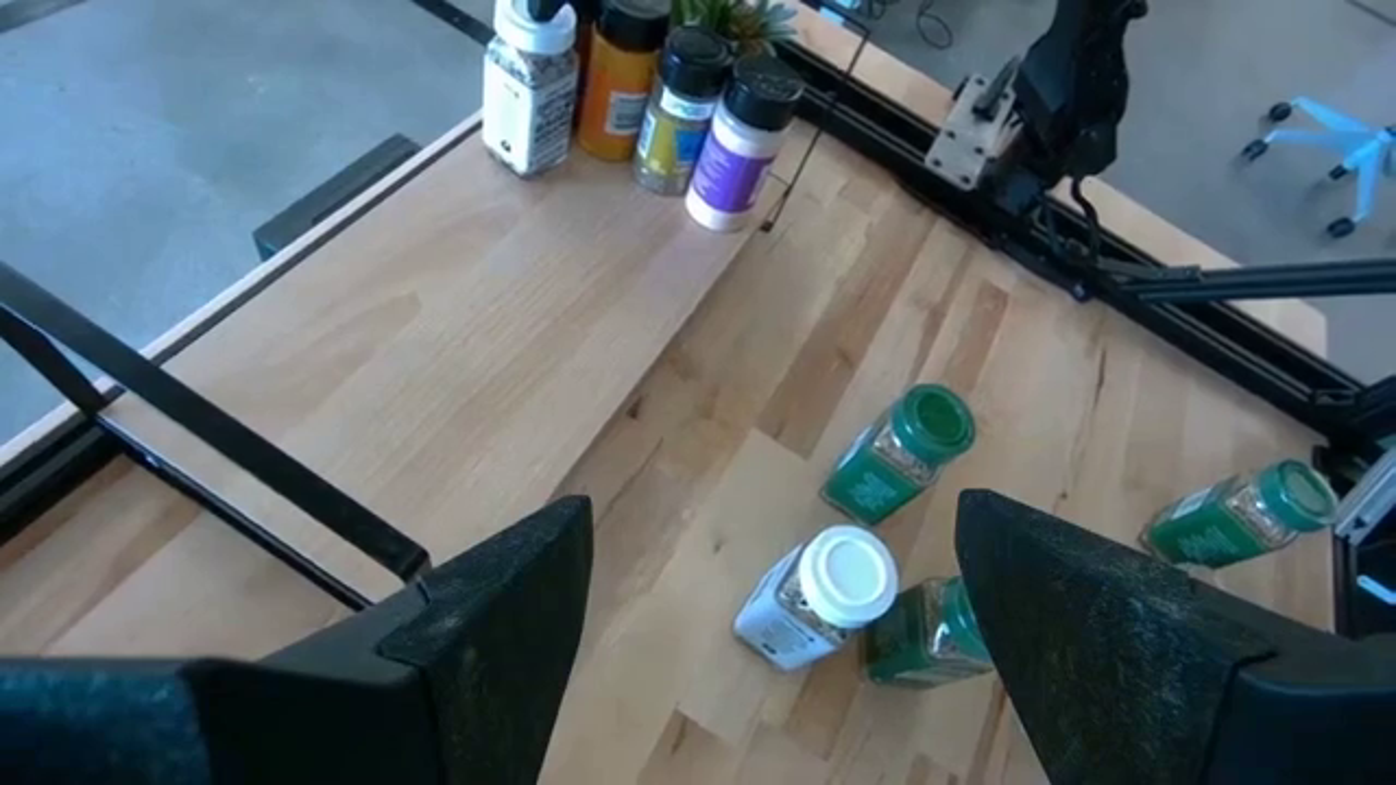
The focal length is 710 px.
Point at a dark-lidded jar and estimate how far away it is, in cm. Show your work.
Position in the image: (919, 437)
Edge pixels: (872, 426), (927, 485)
Size in pixels = √((927 - 872)² + (485 - 426)²) = 81 px
Physical size ≈ 4.5 cm
Depth = focal length · physical size / size in pixels = 710 · 4.5 / 81 = 39.4 cm
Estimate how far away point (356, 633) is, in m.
0.063
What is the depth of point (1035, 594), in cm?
8.4
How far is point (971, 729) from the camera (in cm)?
41.5
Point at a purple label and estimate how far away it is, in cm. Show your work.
Position in the image: (729, 173)
Edge pixels: (696, 164), (758, 187)
Size in pixels = √((758 - 696)² + (187 - 164)²) = 66 px
Physical size ≈ 4.3 cm
Depth = focal length · physical size / size in pixels = 710 · 4.3 / 66 = 46.3 cm
